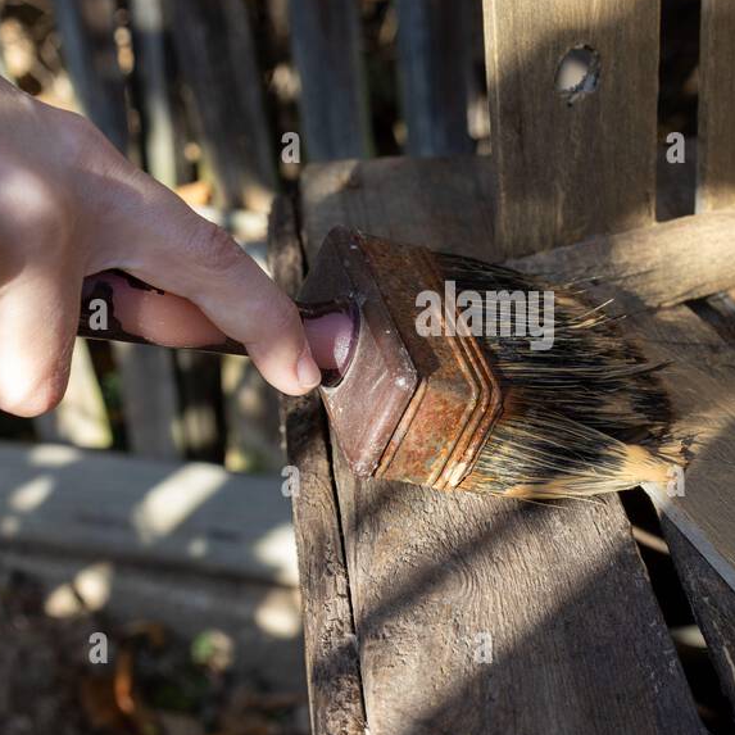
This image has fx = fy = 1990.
In this picture, how far from the camera is the paintbrush?
Roughly 0.599 m.
